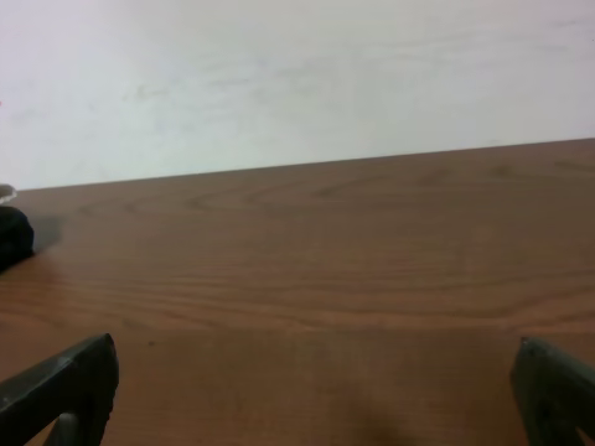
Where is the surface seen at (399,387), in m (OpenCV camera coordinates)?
(0.070, 0.112, 0.271)

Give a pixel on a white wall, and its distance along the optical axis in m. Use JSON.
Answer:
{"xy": [294, 74], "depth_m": 0.568}

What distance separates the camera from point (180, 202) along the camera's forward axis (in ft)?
1.99

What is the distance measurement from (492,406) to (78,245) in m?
0.52

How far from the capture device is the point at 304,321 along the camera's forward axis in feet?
1.12

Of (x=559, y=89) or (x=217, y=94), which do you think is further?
(x=217, y=94)

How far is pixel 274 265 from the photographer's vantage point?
16.60 inches

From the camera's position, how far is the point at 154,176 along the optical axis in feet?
2.34

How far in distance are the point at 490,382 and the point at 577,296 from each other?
0.369 feet

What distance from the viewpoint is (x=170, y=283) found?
43.0 cm

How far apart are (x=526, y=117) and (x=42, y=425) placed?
61.1 centimetres

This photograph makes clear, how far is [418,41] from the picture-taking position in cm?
51.1

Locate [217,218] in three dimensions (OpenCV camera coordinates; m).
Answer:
(-0.105, -0.006, 0.535)

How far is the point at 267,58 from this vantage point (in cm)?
56.3

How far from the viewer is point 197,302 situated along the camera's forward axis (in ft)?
1.29

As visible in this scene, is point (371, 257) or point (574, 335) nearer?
point (574, 335)

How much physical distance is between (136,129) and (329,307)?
1.596 feet

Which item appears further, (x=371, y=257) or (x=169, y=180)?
(x=169, y=180)
